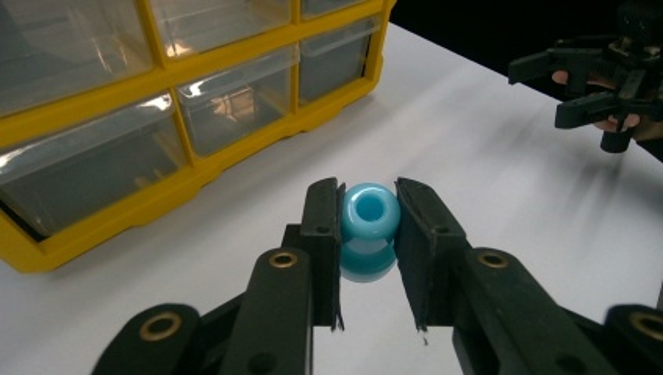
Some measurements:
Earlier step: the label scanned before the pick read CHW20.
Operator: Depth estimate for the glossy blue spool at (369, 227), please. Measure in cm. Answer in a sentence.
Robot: Looking through the camera, the glossy blue spool at (369, 227) is about 9.4 cm away.
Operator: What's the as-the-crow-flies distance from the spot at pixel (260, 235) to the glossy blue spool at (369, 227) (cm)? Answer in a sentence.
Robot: The Euclidean distance from the spot at pixel (260, 235) to the glossy blue spool at (369, 227) measures 21.0 cm.
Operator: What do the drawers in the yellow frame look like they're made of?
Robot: Clear plastic
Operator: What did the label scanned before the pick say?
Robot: CHW20
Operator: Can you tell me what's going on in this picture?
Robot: A black gripper holds a shiny light blue object above a white surface, with a yellow-framed drawer cabinet on the left and another black gripper near a hand at the upper right.
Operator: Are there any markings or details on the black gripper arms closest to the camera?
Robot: Yes, they have round, brass-coloured rings set into them.
